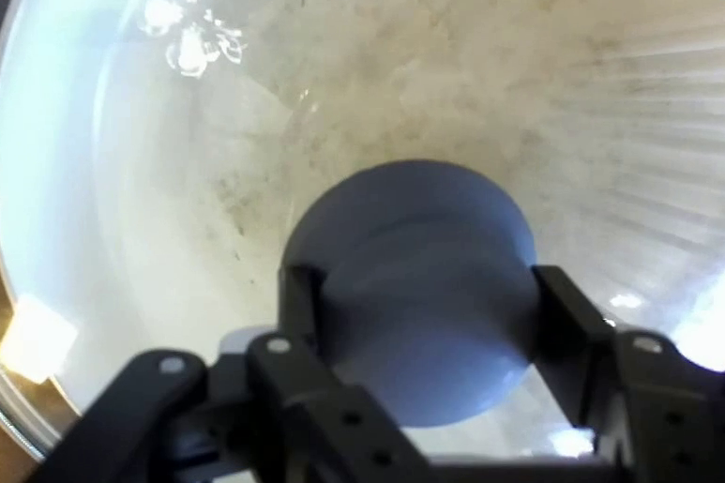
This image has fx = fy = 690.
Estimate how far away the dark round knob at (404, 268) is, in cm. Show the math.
Physical span: about 6.1 cm
Edge pixels: (325, 193), (521, 379)
Span in the image = sqrt((521 - 325)^2 + (379 - 193)^2) = 270 px
Distance = focal length * physical span / span in the image = 690 * 6.1 / 270 = 15.6 cm
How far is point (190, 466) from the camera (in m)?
0.116
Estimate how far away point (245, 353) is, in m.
0.126
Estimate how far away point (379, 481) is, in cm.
8.3
